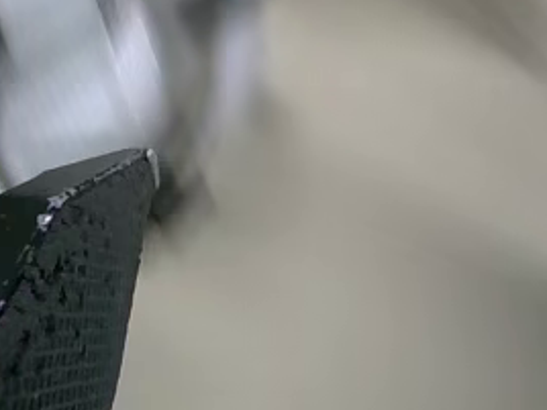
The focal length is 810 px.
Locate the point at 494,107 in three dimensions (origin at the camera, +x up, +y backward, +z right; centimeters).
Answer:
(3.4, -27.1, 7.7)

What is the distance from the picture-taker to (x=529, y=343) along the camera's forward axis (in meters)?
0.211

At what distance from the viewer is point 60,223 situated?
0.244ft

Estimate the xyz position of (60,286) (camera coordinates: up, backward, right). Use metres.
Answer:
(-0.007, -0.075, -0.019)

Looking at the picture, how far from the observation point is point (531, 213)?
246 mm

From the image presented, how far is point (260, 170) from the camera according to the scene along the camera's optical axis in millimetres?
188

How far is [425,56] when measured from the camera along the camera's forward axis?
0.862 feet

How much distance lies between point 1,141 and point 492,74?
0.722ft

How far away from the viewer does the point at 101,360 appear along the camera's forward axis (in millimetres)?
87

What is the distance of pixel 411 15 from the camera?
0.894 ft

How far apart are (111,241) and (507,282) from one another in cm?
15.5

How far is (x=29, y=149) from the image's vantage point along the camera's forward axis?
3.90 inches

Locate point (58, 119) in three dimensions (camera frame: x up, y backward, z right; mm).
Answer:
(11, -100, -26)

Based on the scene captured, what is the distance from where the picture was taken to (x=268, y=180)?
188 mm

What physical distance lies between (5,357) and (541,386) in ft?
0.553
